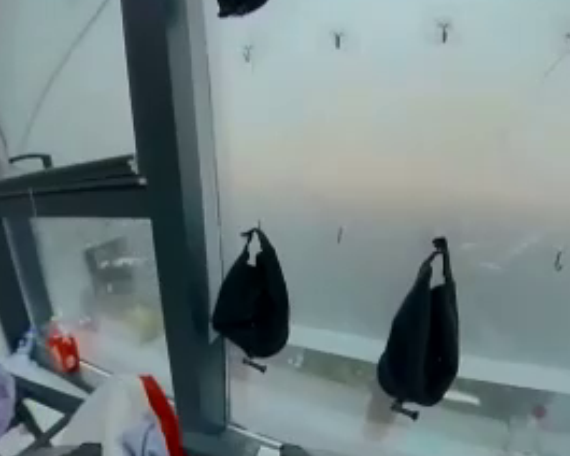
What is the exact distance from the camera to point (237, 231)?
62.8 cm

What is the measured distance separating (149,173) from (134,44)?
226mm

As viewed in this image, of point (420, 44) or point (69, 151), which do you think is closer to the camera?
point (420, 44)

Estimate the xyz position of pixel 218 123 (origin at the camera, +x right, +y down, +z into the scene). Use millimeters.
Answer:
(-114, -193, 591)

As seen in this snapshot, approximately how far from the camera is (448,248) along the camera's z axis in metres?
0.52

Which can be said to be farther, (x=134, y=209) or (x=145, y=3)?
(x=134, y=209)

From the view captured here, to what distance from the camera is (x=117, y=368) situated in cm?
87.9

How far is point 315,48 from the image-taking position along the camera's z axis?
514 millimetres

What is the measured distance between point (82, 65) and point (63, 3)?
0.18 m

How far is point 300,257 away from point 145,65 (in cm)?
42.5

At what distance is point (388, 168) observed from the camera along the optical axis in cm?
52.8

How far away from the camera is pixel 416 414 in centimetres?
55.9

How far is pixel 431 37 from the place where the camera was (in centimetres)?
46.4

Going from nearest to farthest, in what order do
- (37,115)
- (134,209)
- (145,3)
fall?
(145,3) < (134,209) < (37,115)

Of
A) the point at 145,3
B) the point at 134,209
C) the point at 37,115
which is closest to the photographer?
the point at 145,3

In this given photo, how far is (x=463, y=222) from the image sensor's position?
0.51m

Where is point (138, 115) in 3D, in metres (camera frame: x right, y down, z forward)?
(-0.240, -0.205, 0.524)

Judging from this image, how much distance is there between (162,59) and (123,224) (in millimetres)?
397

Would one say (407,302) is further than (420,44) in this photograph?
Yes

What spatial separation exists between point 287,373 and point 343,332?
0.18 metres

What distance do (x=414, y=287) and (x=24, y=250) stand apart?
47.29 inches

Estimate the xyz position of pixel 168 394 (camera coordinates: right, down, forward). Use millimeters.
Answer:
(-318, 483, 819)

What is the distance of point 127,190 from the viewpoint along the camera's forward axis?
597mm
